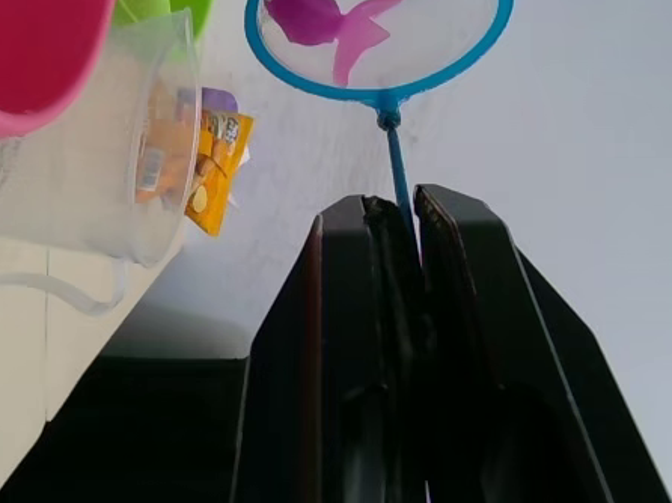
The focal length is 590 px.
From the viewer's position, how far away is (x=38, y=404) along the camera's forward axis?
449 millimetres

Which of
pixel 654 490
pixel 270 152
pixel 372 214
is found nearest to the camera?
pixel 654 490

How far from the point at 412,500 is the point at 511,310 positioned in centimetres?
2.4

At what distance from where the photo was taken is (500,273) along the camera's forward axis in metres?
0.067

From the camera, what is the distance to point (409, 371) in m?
0.067

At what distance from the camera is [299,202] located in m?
0.788

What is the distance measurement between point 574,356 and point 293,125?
0.713 meters

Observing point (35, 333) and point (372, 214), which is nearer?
point (372, 214)

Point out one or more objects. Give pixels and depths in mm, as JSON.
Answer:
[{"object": "pink fish", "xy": [312, 9], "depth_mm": 169}]

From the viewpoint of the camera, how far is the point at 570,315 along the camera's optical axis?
0.067m

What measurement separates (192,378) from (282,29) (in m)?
0.707

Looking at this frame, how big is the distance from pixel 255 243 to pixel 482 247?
0.752 m

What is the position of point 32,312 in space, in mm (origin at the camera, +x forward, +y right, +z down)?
(398, -208, 42)

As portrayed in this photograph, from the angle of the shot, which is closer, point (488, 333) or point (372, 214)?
point (488, 333)

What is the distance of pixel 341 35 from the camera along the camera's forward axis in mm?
167

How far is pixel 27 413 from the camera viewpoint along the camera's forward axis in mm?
434

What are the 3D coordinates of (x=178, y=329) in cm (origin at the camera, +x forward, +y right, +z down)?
(86.3, -23.0, 11.2)

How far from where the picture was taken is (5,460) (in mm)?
416
